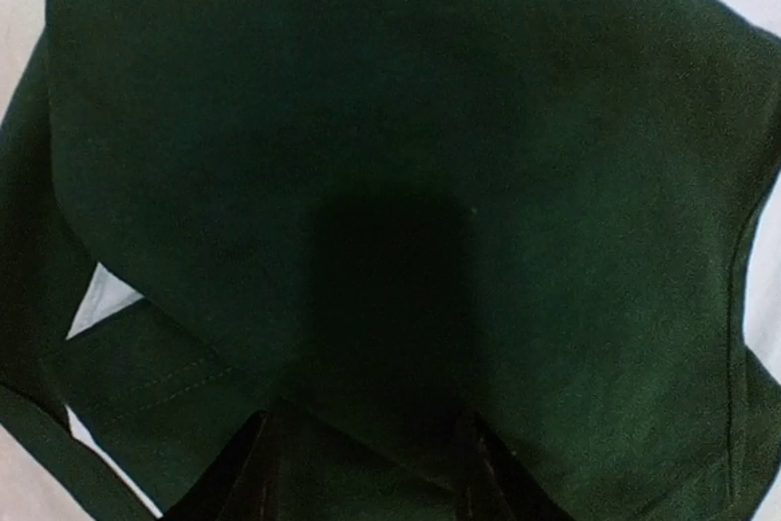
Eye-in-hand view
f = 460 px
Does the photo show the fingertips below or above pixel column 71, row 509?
Above.

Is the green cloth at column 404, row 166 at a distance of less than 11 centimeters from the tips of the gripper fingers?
Yes.

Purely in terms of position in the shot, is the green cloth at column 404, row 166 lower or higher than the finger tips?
Higher.

